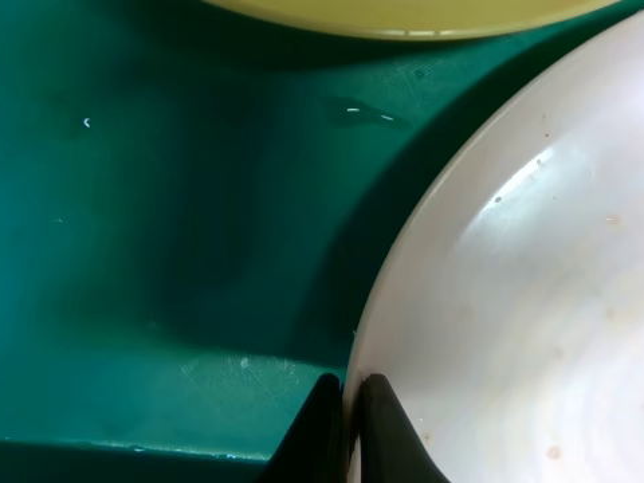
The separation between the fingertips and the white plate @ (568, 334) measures 5.6 cm.
